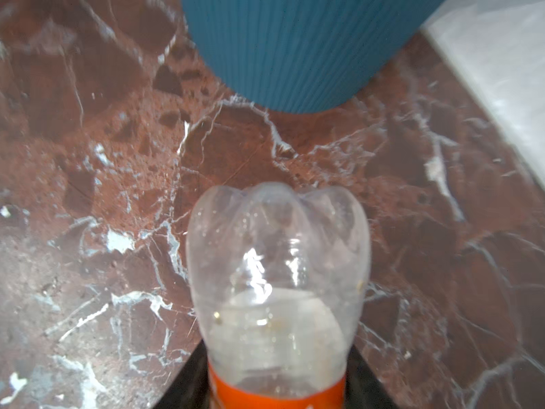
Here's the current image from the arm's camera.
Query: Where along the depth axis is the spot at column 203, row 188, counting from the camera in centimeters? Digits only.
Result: 19.0
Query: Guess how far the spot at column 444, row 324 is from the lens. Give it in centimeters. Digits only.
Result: 20.8
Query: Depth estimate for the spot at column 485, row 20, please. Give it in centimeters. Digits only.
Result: 25.2
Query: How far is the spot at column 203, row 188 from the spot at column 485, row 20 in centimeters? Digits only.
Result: 34.4
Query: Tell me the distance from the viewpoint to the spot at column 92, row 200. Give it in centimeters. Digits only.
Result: 17.4
